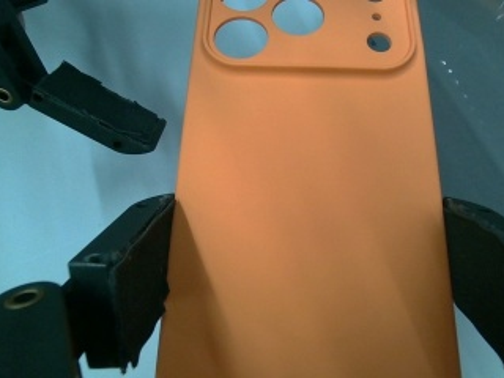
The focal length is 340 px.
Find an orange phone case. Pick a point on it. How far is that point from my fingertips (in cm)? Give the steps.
Where the fingertips would meet: at (298, 208), depth ≈ 11.2 cm
Orange phone case: at (311, 295), depth ≈ 7.6 cm
Forward = object depth - fingertip depth = 7.6 - 11.2 = -3.6 cm
Right of the fingertips ≈ 0.0 cm
Down from the fingertips ≈ 1.7 cm
Total distance = √(forward² + right² + down²) = √((-3.6)² + 0.0² + 1.7²) = 4.0 cm
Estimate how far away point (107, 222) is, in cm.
16.2
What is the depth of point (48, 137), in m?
0.177
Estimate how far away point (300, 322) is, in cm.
7.5
